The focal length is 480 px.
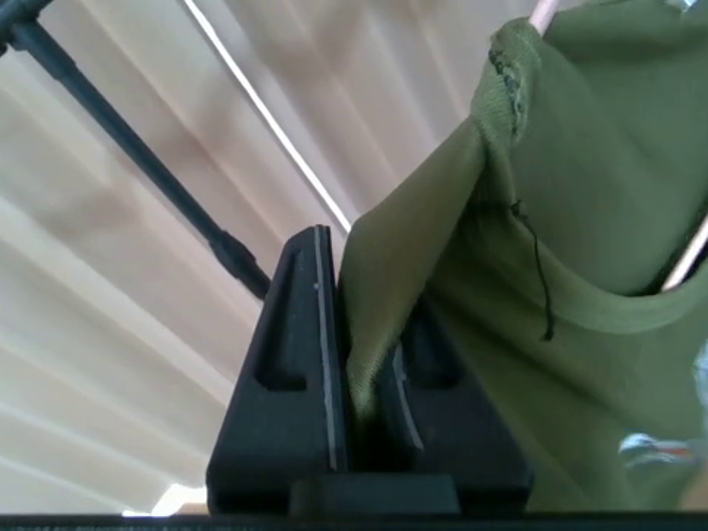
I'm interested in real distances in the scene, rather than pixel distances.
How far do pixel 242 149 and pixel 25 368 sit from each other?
616 mm

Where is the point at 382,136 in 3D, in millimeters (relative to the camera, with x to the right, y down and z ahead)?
(45, -213, 815)

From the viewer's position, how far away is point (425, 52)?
0.740 m

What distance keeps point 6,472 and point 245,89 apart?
1.076 m

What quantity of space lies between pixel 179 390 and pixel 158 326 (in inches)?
8.71

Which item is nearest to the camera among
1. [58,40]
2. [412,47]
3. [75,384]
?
[58,40]

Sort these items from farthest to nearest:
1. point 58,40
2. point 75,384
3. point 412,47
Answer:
point 75,384 > point 412,47 > point 58,40

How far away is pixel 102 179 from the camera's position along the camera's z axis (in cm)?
73.9

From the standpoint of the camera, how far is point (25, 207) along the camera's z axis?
0.688 metres

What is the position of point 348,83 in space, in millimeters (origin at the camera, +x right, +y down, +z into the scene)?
(-10, -277, 745)

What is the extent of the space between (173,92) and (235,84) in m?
0.100

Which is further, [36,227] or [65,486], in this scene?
[65,486]

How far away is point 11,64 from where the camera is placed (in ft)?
1.970

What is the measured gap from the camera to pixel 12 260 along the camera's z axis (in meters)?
0.762

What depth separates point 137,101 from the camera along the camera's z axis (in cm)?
68.6

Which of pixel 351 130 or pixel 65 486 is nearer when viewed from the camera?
pixel 351 130

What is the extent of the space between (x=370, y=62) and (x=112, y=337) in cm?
69.8

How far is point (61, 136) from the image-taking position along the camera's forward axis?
0.679m

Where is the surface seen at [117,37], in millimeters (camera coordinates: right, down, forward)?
(-324, -313, 634)

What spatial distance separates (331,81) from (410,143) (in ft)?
0.578

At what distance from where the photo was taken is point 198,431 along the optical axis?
3.847 feet

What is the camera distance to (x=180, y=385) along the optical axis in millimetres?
1063
